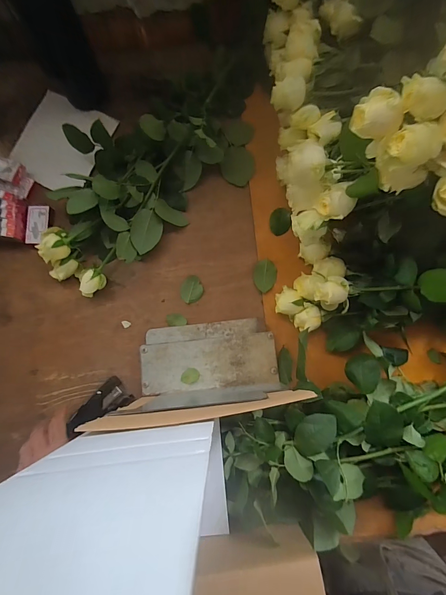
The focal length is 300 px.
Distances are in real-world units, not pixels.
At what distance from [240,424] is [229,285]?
23.0cm

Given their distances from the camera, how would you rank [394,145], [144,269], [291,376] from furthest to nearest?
[144,269] → [291,376] → [394,145]

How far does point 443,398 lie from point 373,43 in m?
0.521

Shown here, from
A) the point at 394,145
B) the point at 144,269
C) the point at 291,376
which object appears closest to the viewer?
the point at 394,145

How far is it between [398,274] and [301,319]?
15.6 cm

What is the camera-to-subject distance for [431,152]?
271 mm

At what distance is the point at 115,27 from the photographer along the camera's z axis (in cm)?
58.7

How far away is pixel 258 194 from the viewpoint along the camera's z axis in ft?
1.809

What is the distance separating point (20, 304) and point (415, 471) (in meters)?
0.671

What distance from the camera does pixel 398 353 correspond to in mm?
478

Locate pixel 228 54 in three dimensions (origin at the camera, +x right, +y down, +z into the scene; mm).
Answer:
(10, -431, 540)

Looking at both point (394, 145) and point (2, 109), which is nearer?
point (394, 145)

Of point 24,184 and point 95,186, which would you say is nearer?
point 95,186

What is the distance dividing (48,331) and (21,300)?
0.081 meters

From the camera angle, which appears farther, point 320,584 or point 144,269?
point 144,269

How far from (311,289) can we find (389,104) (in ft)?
0.858

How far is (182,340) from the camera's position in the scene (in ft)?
1.646

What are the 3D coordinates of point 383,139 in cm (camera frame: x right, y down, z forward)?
(15.3, -15.0, 28.9)

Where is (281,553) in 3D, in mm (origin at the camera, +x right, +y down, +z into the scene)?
(62, 271, 322)

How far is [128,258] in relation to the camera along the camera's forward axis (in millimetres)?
489

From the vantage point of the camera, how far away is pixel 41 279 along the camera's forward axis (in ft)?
1.781

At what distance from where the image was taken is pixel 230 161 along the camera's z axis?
552mm

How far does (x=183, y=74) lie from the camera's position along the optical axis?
1.746 ft
